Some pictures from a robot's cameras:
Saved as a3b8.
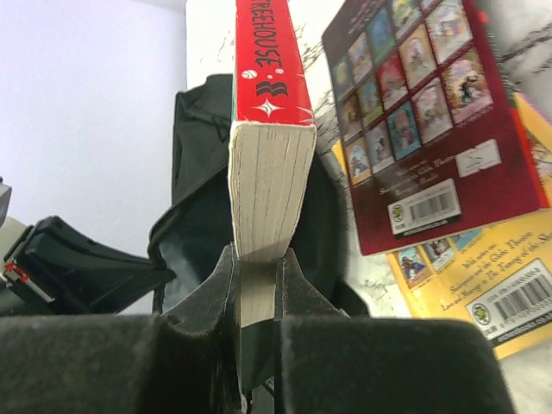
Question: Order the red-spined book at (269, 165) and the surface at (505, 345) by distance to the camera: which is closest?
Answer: The red-spined book at (269, 165)

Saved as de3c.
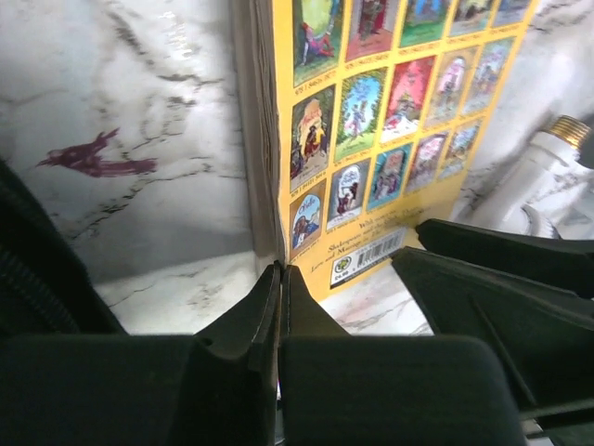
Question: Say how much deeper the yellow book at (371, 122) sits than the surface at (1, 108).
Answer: Approx. 5.2 centimetres

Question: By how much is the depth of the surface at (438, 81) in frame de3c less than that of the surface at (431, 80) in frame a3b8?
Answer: 5.1 centimetres

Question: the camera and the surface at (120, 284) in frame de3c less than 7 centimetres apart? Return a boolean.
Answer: False

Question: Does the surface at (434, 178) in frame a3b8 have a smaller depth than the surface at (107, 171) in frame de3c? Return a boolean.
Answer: False

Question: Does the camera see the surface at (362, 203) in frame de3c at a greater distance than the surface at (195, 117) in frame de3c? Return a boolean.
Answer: True

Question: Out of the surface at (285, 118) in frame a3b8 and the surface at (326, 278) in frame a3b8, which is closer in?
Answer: The surface at (285, 118) in frame a3b8

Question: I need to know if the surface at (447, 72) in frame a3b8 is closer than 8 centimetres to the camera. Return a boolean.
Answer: False

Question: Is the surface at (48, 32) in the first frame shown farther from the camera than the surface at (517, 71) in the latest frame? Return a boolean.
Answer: True

